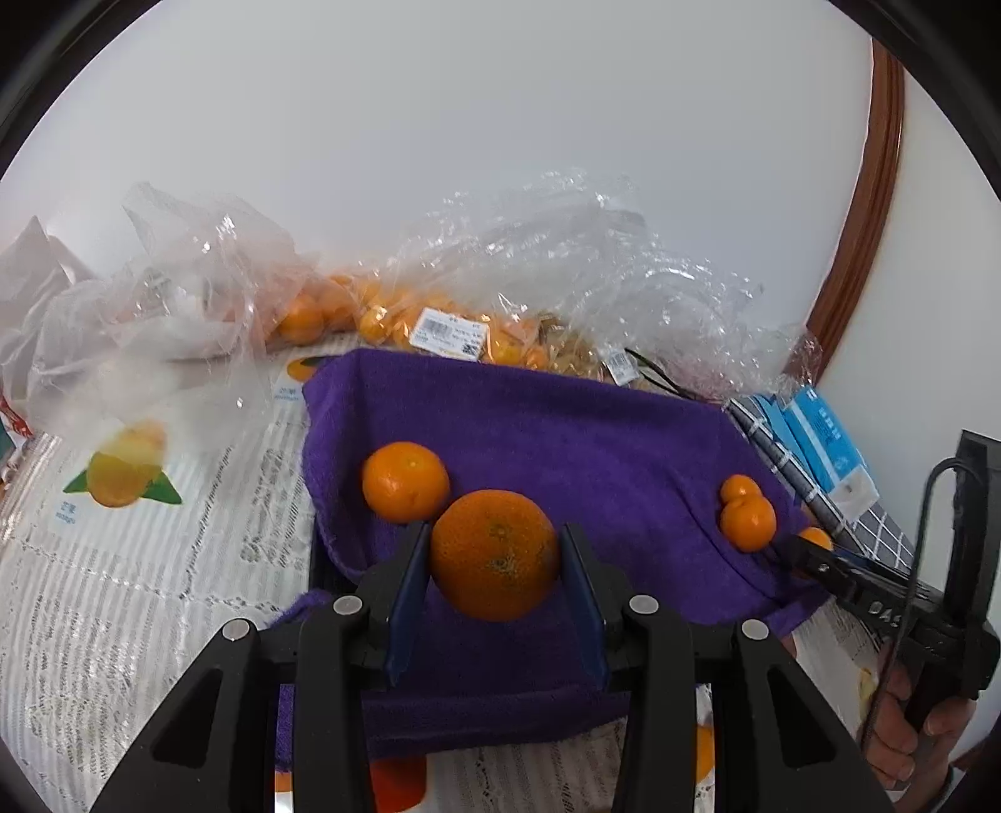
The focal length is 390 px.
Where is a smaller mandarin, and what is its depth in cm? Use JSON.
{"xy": [405, 482], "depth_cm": 16.5}
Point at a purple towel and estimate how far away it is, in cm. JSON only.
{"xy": [564, 438], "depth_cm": 27.1}
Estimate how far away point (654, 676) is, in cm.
5.6
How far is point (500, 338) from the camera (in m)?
0.309
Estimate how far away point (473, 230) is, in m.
0.333
